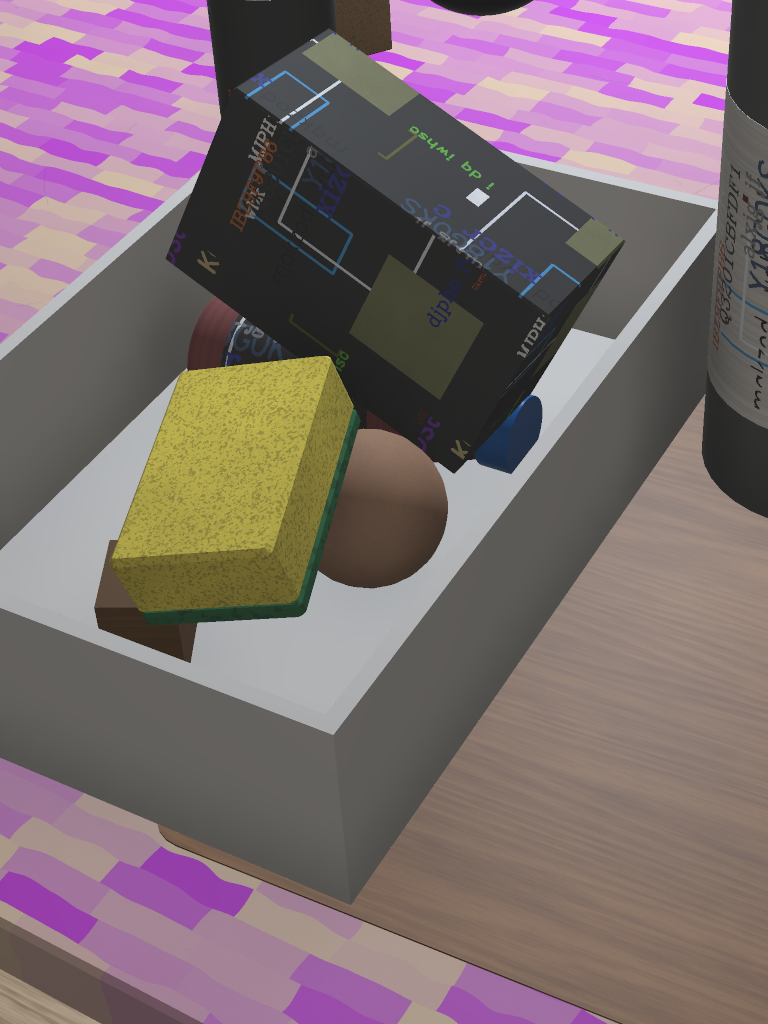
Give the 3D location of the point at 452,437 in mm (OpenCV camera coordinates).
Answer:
(23, -25, 657)

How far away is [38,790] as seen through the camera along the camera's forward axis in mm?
628

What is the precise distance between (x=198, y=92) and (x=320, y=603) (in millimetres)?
387

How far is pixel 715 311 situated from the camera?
686mm

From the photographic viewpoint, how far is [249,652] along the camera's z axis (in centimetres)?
66.5

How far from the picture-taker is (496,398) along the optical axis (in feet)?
2.097

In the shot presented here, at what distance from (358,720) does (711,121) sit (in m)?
0.478

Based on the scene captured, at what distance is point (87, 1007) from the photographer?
23.21 inches

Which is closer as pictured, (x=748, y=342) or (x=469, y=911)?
(x=469, y=911)

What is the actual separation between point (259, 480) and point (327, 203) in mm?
95

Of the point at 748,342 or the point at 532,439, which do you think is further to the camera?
the point at 532,439

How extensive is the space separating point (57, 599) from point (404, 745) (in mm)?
165

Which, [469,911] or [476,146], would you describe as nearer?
[469,911]

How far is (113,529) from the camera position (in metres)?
0.718

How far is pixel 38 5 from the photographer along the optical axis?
1.059m

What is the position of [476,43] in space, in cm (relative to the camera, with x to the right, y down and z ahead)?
(4.7, -24.0, 99.9)

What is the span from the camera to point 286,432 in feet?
2.048
